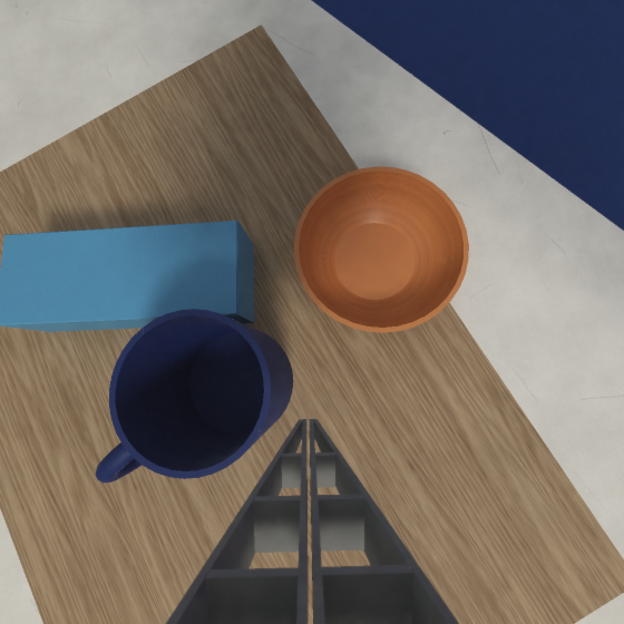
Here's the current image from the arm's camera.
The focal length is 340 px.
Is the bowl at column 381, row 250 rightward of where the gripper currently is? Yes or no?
yes
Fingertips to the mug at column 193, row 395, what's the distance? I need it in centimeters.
Around 12.8cm to the mug at column 193, row 395.
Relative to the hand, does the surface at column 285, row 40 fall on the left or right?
Left for the surface at column 285, row 40.
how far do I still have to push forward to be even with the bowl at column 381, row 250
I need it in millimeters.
118mm.
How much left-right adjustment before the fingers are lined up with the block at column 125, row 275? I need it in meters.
It comes to 0.109m to the left.
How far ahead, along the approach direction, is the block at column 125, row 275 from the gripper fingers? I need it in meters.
Close to 0.086m.
